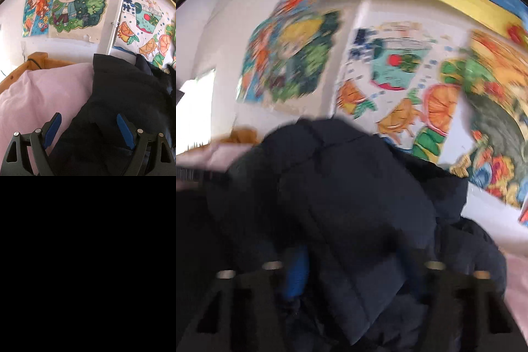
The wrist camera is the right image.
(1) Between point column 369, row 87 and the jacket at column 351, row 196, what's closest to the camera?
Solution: The jacket at column 351, row 196 is the nearer one.
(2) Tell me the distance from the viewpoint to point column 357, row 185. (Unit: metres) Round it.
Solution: 0.13 m from the camera.
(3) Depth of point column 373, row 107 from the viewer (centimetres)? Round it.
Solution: Estimated at 34 cm.
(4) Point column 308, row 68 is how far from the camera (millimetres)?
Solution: About 378 mm from the camera.
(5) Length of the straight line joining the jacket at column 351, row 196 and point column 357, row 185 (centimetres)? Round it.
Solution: About 1 cm.
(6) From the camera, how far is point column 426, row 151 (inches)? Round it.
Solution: It's about 13 in away.
